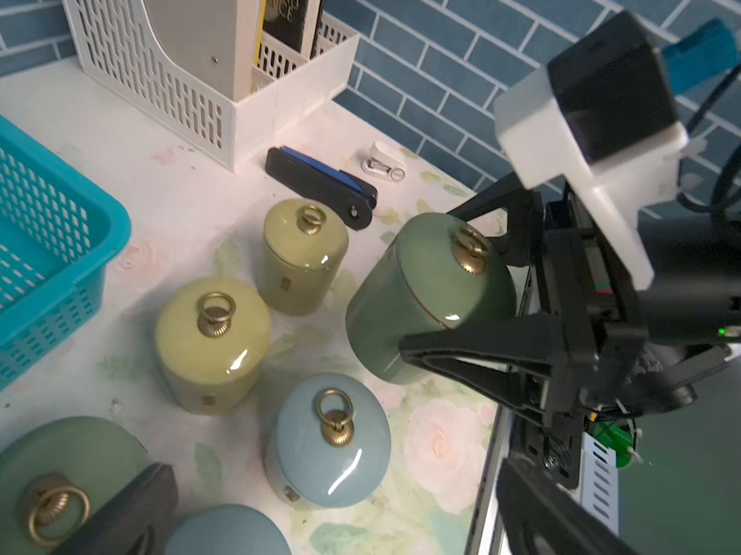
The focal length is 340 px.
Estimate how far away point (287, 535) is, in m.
0.26
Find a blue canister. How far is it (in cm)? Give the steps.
Location: (329, 447)
Opposite edges: (274, 427), (390, 454)
Size in the image = √((390 - 274)² + (454 - 427)²) = 119 px
Real size ≈ 8.0 cm
Distance = focal length · real size / size in the image = 340 · 8.0 / 119 = 22.9 cm
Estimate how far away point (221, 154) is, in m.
0.44
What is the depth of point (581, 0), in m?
0.43
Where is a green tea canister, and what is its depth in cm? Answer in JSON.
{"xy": [430, 294], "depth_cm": 18.0}
